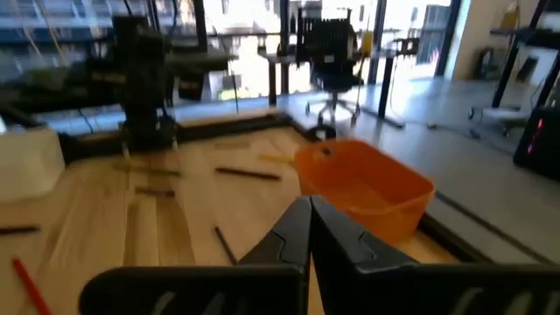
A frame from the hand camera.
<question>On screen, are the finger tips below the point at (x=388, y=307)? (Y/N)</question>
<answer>N</answer>
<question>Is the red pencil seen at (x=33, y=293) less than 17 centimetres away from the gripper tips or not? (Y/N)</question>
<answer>N</answer>
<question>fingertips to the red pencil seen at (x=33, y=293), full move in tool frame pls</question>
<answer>29.9 centimetres to the left / 20.3 centimetres down / 15.0 centimetres forward</answer>
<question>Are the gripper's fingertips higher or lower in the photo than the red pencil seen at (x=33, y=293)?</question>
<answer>higher</answer>
